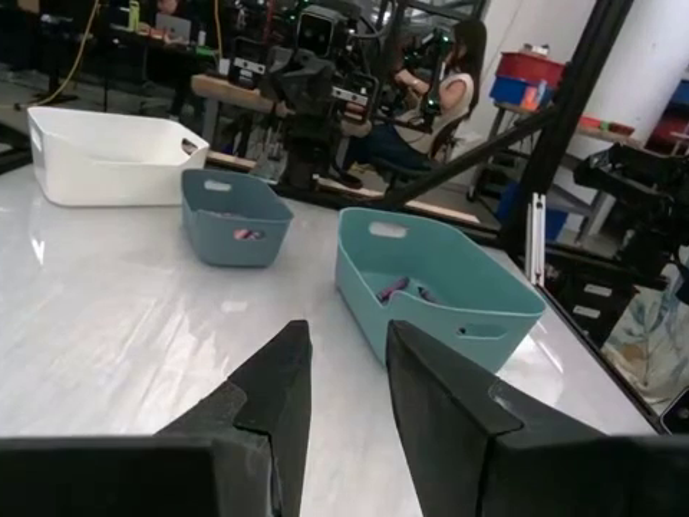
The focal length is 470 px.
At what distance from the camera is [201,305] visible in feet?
1.36

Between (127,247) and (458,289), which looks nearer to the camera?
(127,247)

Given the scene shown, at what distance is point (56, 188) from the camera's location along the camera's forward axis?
1.703ft

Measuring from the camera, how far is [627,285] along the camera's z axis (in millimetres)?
898

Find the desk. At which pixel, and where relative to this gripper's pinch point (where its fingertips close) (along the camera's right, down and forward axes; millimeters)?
(58, 316), offset (-224, 25, 233)

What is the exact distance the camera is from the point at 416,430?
0.09 m

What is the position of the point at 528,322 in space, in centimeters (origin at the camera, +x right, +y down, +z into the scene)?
(14.3, 5.0, 37.5)

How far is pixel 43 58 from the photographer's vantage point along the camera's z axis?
3.09 metres

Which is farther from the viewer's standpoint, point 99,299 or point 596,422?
point 596,422

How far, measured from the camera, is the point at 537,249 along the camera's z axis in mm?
729

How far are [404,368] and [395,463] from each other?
0.25 meters

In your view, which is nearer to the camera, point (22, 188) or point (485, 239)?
point (22, 188)

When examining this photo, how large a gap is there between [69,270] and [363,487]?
31.6 cm

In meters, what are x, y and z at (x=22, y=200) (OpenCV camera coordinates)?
(-0.372, -0.067, 0.505)

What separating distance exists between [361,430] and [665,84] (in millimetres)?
4436

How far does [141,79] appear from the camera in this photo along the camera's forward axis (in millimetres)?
3226

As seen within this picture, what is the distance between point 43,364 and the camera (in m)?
0.29

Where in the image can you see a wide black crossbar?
(58, 481)

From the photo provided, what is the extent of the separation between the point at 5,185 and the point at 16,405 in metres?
0.39
